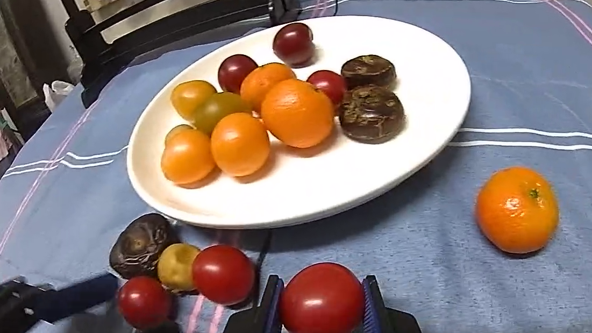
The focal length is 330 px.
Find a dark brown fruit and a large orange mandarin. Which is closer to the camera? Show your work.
Dark brown fruit: at (370, 111), depth ≈ 19.6 cm
Large orange mandarin: at (516, 205), depth ≈ 13.2 cm
Comparison: 13.2 < 19.6
Closer to the camera: large orange mandarin
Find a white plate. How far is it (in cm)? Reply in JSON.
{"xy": [298, 188], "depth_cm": 19.4}
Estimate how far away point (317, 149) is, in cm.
21.4
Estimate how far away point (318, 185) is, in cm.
19.3
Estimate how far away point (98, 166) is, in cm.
28.2
